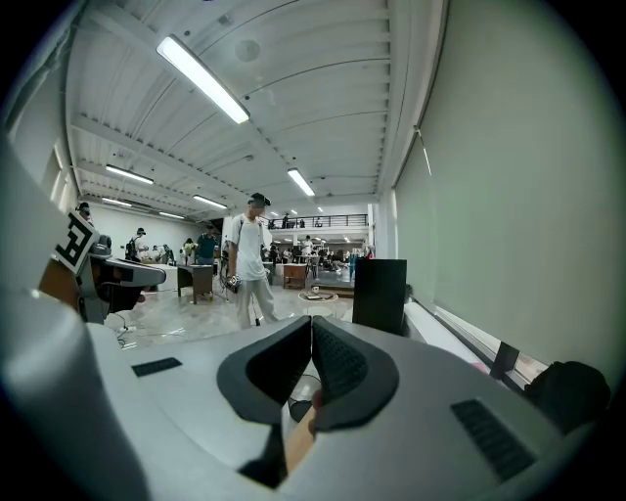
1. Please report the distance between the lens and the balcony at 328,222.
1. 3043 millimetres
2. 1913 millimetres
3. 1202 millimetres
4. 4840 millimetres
4.
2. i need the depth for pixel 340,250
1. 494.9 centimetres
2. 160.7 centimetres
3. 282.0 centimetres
1.
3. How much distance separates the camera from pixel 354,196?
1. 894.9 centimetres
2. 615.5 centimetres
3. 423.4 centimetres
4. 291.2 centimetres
3.
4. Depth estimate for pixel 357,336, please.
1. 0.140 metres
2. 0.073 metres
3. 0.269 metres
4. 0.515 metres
2.
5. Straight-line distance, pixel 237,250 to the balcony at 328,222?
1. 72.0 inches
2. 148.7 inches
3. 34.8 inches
2.
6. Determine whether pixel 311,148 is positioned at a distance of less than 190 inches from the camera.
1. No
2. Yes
2.
